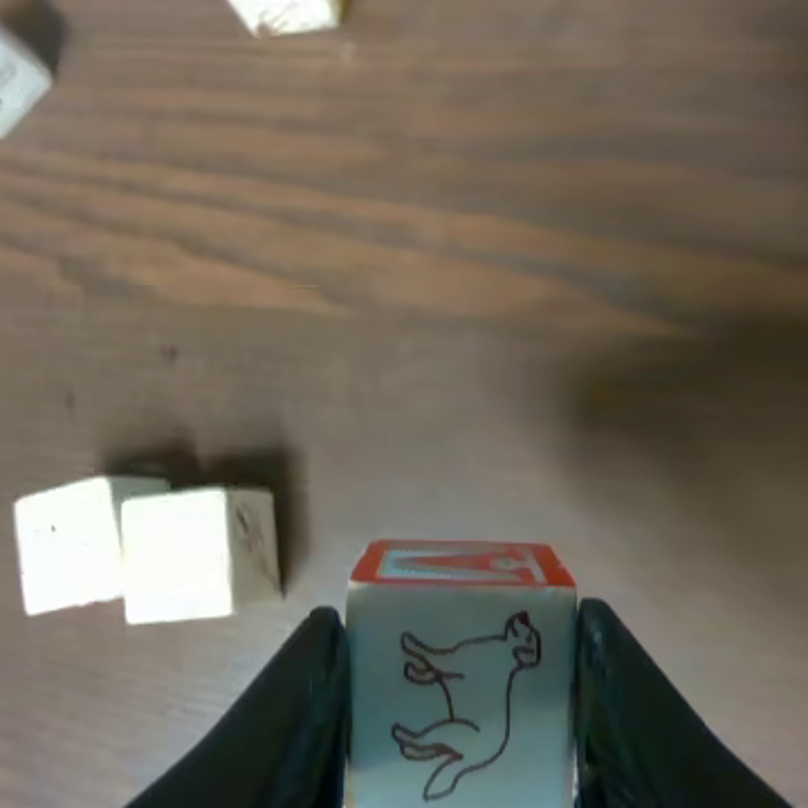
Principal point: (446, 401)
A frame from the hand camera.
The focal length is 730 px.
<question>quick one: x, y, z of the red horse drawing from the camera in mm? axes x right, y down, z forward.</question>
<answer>(3, 32, 86)</answer>
